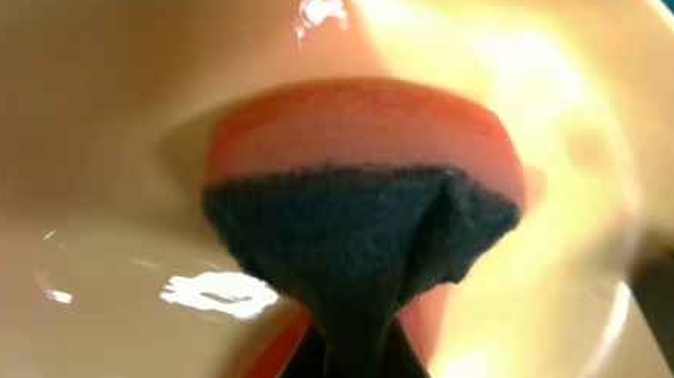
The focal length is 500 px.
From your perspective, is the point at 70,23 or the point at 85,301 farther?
the point at 85,301

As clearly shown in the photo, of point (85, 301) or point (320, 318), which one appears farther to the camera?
point (85, 301)

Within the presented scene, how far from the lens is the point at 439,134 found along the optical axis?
0.093 m

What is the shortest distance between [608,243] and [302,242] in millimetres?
80

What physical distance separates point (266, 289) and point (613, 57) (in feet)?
0.285

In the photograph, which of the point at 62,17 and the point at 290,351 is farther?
the point at 290,351

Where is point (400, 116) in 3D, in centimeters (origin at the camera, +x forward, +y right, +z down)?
(9.2, 1.2, -1.4)

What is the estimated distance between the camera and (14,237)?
0.314 ft

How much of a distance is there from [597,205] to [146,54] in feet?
0.329

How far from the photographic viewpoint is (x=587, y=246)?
11.8 centimetres

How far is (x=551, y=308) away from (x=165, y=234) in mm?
92

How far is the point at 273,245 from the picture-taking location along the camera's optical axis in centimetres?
8.5

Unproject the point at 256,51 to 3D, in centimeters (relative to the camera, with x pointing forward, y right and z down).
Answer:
(8.7, -1.4, -2.4)

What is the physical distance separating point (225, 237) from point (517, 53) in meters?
0.066

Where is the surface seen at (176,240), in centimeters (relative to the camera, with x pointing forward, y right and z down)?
(10.1, -3.2, 1.0)

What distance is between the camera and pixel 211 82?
8.8 cm

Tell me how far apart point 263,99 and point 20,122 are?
0.135 ft

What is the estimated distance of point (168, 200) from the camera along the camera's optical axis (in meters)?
0.097

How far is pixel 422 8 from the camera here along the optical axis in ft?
0.287

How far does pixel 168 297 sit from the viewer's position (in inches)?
4.23

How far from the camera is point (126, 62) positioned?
0.084m
